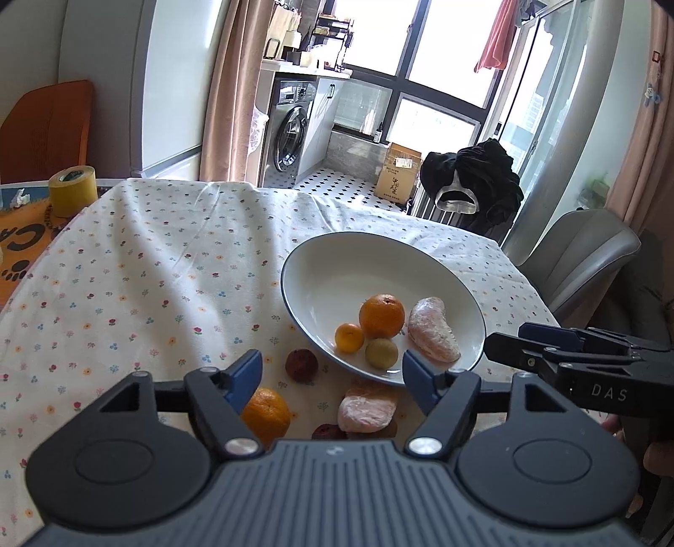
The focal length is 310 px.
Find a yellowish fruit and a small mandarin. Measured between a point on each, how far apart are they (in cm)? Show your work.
Yellowish fruit: pixel (380, 354), depth: about 25.3 cm
Small mandarin: pixel (349, 337), depth: about 25.9 cm
Offset in the image plane: about 2.9 cm
Depth offset = 25.9 - 25.3 = 0.6 cm
Distance = sqrt(offset in the image plane^2 + depth offset^2) = sqrt(2.9^2 + 0.6^2) = 3.0 cm
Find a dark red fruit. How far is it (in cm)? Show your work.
Location: (301, 365)
Opposite edges: (285, 361), (317, 370)
Size in the image = sqrt((317 - 285)^2 + (370 - 361)^2) = 33 px
Actual size: about 2.6 cm
Depth = focal length * actual size / size in the image = 310 * 2.6 / 33 = 24.4 cm
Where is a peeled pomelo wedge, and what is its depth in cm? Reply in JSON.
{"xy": [434, 330], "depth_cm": 27.9}
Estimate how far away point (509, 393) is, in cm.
7.9
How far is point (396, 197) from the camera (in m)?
2.473
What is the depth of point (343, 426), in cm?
18.0
